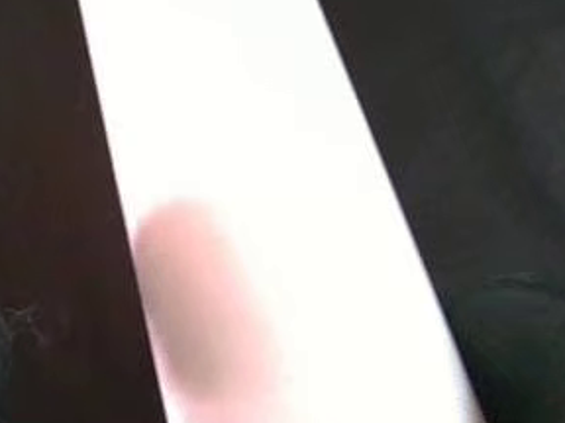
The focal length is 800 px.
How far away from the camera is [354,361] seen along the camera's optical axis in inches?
3.45

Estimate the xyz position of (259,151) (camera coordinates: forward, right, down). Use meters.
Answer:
(0.105, -0.003, -0.008)

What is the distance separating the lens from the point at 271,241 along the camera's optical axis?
3.84 inches

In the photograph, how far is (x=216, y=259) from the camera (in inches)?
3.90

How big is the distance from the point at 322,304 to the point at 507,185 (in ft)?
0.33

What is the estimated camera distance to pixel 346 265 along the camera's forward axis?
94mm

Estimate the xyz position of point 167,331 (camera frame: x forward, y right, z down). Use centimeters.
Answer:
(9.6, -1.4, 1.5)

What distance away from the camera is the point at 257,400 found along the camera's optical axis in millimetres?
89

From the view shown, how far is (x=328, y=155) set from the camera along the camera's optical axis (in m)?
0.10

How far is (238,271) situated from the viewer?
3.83 inches

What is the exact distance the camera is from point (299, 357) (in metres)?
0.09

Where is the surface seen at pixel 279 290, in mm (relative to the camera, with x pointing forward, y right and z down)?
(94, -1, 9)

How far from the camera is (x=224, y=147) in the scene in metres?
0.11
